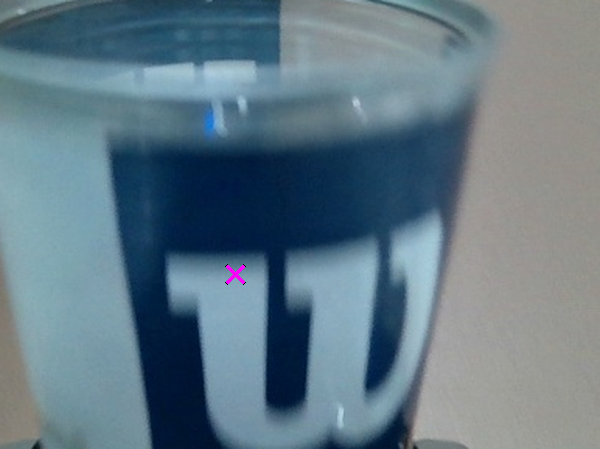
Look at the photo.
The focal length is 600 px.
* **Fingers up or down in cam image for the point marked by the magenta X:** Up.
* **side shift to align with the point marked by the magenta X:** Right: 0.6 centimeters.
